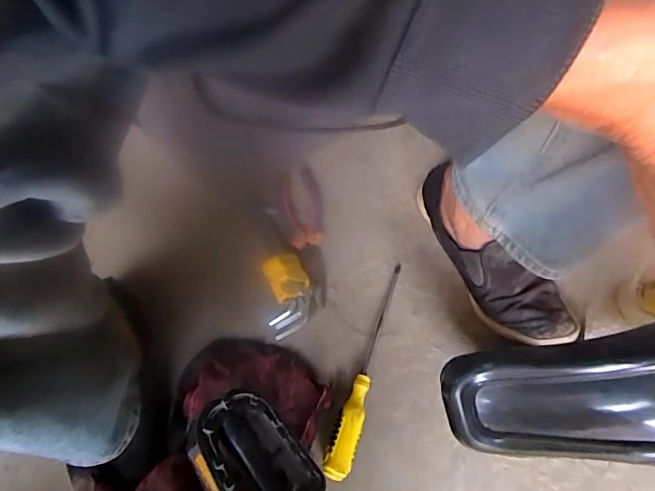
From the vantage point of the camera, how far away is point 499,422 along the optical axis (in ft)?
0.991

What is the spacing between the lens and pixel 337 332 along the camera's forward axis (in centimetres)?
56.5

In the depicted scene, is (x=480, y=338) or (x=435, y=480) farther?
(x=480, y=338)

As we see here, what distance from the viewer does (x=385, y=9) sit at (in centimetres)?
14.1

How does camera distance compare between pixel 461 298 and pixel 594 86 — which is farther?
pixel 461 298

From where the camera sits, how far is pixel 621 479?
51.9 centimetres

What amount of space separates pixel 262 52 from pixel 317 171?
481mm

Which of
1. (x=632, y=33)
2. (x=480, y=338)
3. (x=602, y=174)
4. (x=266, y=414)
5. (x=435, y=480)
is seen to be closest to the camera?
(x=632, y=33)

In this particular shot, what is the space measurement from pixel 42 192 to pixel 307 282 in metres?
0.427

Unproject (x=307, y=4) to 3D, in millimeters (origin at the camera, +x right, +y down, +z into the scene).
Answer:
(-7, -78, 149)

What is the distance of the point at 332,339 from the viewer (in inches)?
22.07

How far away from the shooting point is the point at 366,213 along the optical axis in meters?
0.637

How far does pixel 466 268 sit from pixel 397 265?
0.084 m

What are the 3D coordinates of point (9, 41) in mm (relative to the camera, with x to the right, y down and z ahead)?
(-110, -70, 153)

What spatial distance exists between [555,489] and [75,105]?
1.831 ft

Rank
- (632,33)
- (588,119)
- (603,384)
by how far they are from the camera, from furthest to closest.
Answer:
(603,384) > (588,119) > (632,33)

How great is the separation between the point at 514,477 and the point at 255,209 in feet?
1.383

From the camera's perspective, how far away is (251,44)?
16.7cm

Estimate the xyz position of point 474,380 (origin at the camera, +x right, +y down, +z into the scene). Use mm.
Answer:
(82, 76, 275)

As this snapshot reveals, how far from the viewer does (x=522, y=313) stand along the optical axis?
53.4cm

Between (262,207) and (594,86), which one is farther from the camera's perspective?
(262,207)

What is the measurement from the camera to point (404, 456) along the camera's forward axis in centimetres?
51.5

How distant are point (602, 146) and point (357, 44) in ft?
0.923
